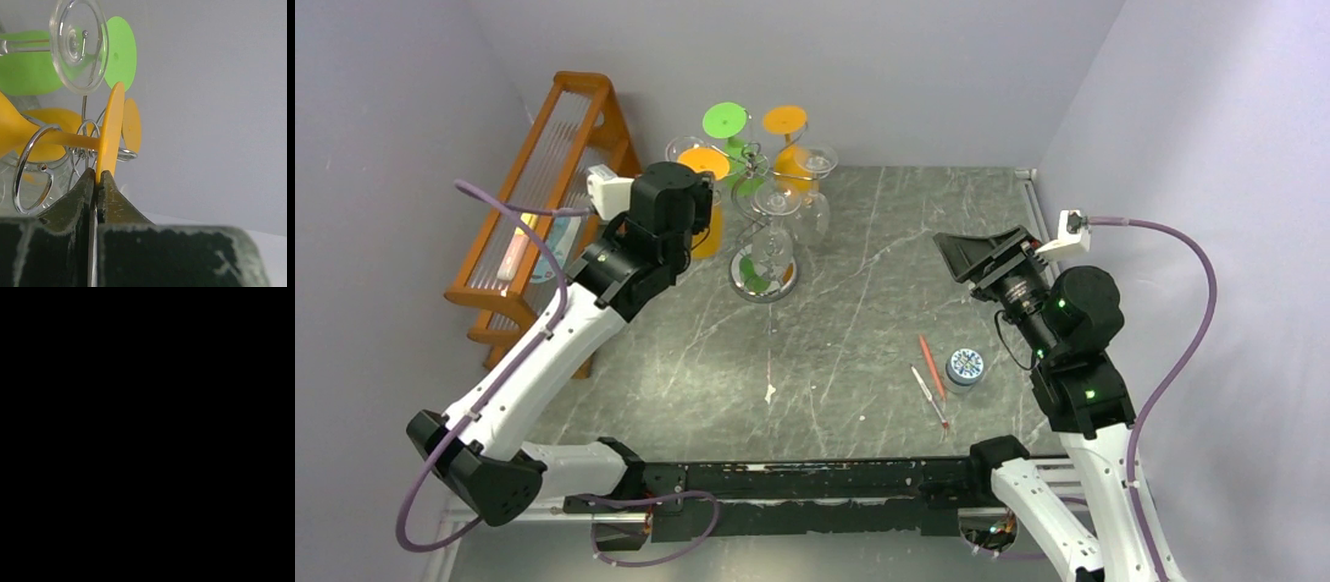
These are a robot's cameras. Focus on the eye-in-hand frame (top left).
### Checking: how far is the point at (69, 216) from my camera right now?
Roughly 8.0 centimeters from the viewpoint.

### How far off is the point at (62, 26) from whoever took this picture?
Maybe 15.7 centimeters.

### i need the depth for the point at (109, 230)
The camera is 3.4 centimeters from the point at (109, 230).

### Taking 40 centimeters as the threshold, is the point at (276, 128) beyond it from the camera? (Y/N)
Y

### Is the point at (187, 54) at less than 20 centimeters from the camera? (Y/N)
N

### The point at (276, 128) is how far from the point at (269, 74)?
13.4 centimeters or so.

